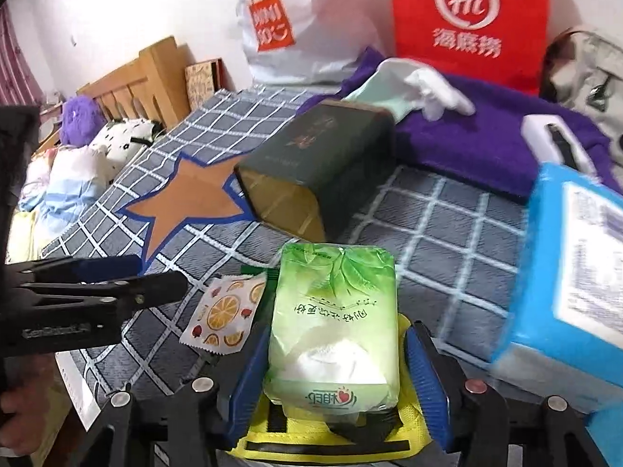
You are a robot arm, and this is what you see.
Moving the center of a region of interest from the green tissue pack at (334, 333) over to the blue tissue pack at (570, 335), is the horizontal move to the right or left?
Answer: Right.
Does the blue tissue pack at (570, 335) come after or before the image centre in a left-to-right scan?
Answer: After.
